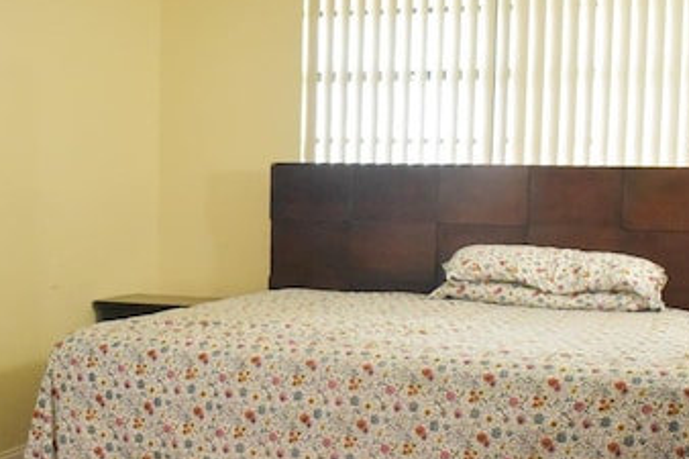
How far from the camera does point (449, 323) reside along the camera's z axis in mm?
3626

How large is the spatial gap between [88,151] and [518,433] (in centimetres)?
283

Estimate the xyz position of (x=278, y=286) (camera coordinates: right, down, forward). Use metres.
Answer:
(-0.32, 0.27, 5.13)

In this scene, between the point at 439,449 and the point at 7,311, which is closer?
the point at 439,449

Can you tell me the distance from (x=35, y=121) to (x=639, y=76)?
8.64ft

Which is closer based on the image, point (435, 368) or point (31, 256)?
point (435, 368)

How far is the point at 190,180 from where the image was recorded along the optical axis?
5540 millimetres

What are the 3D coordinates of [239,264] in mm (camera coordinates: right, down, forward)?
(-534, 176, 5473)

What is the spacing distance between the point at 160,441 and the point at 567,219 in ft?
7.77

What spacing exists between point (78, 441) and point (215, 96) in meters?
2.69

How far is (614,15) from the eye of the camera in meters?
4.96

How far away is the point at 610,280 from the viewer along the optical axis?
4.27m

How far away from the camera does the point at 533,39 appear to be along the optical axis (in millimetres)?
5052

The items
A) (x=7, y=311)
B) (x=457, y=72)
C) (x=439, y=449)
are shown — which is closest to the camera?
(x=439, y=449)

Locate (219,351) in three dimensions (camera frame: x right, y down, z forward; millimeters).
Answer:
(-360, 350, 3071)

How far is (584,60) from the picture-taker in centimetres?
500

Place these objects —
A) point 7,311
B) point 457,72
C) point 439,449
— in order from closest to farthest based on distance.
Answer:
point 439,449 → point 7,311 → point 457,72

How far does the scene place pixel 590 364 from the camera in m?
2.84

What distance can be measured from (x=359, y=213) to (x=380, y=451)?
224cm

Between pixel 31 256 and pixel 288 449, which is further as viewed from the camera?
pixel 31 256

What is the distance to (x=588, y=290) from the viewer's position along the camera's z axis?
14.1ft

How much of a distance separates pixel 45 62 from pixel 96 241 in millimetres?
889

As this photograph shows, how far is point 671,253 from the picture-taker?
4676 mm
